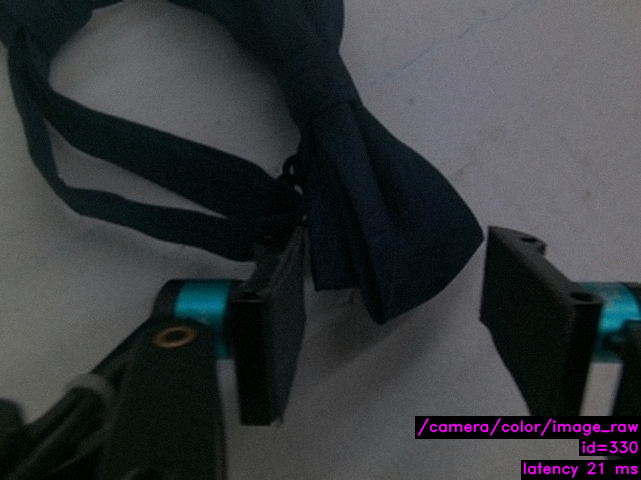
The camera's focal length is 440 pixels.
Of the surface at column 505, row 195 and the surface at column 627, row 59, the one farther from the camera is the surface at column 627, row 59.
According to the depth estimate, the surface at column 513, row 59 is 14.7 cm from the camera.
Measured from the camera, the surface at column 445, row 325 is 12.0 cm away.
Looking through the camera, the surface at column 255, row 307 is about 6.8 cm away.
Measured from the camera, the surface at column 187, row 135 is 12.2 cm away.
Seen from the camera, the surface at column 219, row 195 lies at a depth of 11.2 cm.
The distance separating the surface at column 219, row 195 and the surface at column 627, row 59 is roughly 16.1 cm.
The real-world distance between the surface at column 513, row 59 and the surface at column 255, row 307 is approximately 13.4 cm.
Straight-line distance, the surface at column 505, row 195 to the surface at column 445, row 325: 4.7 cm.
